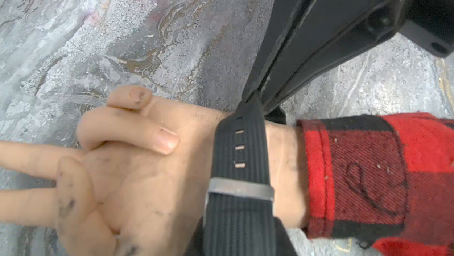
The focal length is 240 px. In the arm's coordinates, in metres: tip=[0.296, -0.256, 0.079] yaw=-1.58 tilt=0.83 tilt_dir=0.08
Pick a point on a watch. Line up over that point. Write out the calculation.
Watch: pixel (239, 160)
Spot straight below the gripper: (243, 232)
Gap right in the image ≈ 0.001 m
Gap up in the image ≈ 0.024 m
Image right, in the arm's axes = (cos(yaw), sin(yaw)) = (cos(-1.58), sin(-1.58)) = (-0.009, -1.000)
Image up, in the arm's axes = (-sin(yaw), cos(yaw)) = (1.000, -0.009)
Move = gap right × image right + gap up × image up = 0.001 × (-0.009, -1.000) + 0.024 × (1.000, -0.009) = (0.024, -0.001) m
Goal = tip + move = (0.296, -0.256) + (0.024, -0.001) = (0.320, -0.257) m
Length of the move = √(0.024² + (-0.001)²) = 0.024 m
Lined up before the move (within 0.02 m)? 0.024 ≥ 0.02, so no
